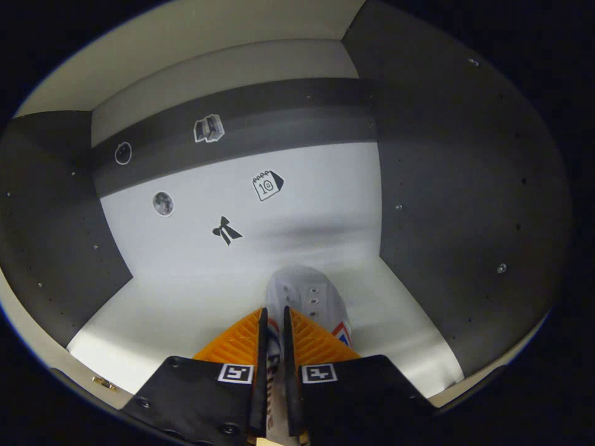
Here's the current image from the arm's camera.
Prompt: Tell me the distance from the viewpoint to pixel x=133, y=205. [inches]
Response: Around 9.7 in.

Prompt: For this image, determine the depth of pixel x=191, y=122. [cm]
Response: Around 21.4 cm.

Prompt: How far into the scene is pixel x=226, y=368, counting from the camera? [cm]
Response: Around 5.9 cm.

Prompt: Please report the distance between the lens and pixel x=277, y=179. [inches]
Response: Around 10.1 in.

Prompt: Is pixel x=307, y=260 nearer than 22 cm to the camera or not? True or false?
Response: False.

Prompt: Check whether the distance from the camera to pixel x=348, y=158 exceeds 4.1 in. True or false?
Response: True.

